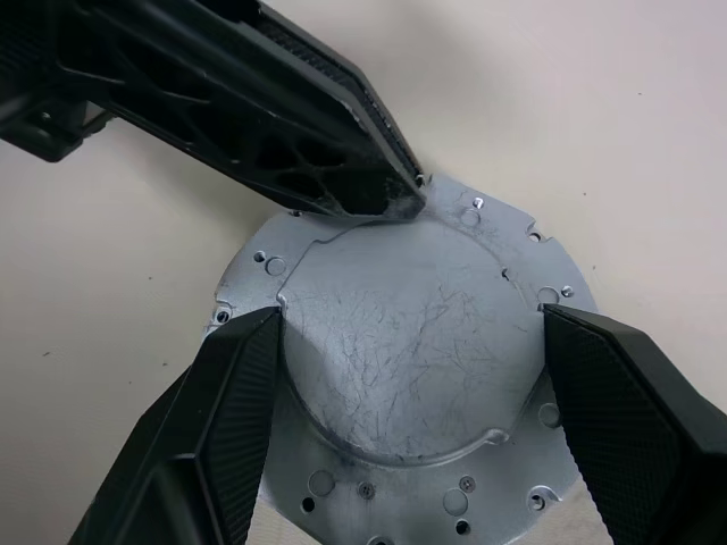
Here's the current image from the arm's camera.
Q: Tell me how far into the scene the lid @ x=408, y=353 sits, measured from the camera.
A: Approx. 0.093 m.
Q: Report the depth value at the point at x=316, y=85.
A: Approx. 0.076 m.
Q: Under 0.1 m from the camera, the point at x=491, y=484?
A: Yes.
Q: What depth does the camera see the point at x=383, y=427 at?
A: Approx. 0.088 m.
